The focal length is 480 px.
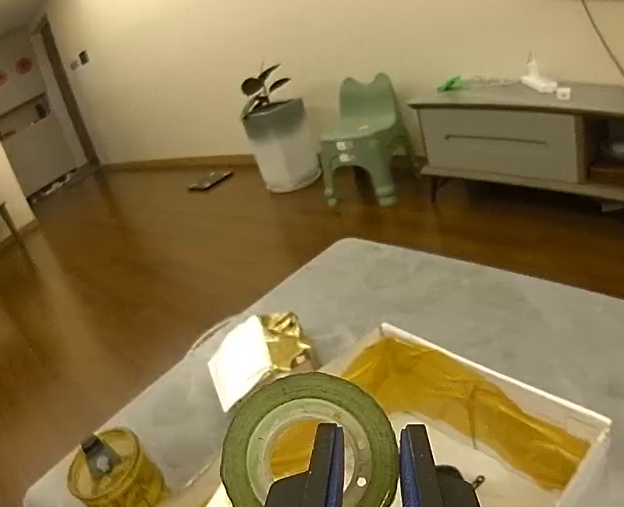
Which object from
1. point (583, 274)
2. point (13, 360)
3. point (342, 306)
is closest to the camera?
point (342, 306)

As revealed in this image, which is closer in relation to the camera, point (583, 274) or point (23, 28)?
point (583, 274)

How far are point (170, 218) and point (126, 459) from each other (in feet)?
8.470

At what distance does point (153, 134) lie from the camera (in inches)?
156.85

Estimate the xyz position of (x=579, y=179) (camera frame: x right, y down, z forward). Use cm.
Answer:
(86.2, -26.7, 138.8)

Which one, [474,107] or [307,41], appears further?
[307,41]

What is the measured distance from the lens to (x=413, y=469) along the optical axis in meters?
0.093

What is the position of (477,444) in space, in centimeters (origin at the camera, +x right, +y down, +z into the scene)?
(15.0, 17.3, 39.6)

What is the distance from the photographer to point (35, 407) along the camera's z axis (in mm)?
1584

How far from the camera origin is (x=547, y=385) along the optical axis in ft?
1.455

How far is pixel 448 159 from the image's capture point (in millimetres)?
1740

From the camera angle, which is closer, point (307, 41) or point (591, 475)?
point (591, 475)

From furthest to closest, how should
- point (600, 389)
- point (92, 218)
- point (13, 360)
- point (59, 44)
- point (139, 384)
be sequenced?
point (59, 44), point (92, 218), point (13, 360), point (139, 384), point (600, 389)

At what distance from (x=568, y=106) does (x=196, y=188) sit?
2.433 m

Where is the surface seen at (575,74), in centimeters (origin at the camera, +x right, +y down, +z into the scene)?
(94.0, -69.5, 150.1)

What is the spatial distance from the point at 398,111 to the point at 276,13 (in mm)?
926

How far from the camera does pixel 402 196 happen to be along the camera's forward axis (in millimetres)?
2079

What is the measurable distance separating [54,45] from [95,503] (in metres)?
5.871

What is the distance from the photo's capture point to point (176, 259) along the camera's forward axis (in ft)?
7.457

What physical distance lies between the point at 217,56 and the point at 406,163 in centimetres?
153.4

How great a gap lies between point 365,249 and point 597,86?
49.22 inches

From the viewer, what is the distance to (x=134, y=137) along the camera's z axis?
427.3cm

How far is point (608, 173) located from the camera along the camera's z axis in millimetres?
1336
